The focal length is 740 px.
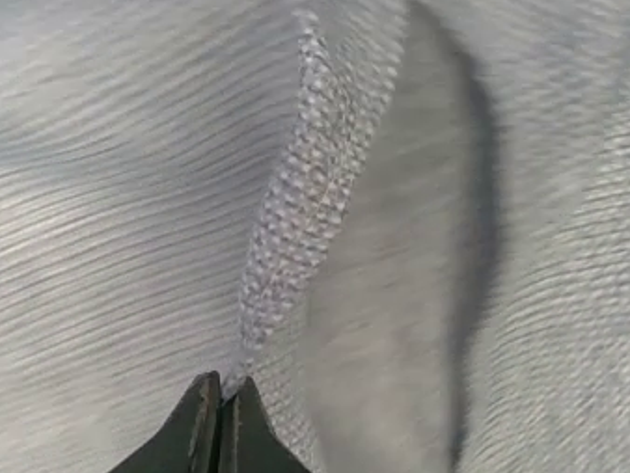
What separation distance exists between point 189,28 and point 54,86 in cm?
3.3

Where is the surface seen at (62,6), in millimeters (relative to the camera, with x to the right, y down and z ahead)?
(-56, -51, 164)

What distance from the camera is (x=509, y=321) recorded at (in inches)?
7.55

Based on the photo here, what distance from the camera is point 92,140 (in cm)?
17.2

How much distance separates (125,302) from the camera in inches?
7.28

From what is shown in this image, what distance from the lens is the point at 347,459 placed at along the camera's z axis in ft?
0.658

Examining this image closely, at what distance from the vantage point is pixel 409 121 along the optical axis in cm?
17.4

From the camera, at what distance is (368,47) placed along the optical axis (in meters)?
0.167

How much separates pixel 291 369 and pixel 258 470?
0.098m

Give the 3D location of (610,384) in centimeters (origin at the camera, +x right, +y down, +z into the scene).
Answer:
(7.9, 4.0, 19.9)

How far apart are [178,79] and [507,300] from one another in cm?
9.8

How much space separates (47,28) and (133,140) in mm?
31

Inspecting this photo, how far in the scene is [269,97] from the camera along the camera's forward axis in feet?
0.561

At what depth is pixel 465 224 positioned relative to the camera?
183 mm

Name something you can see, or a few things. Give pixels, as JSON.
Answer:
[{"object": "pillowcase", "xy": [317, 187]}]
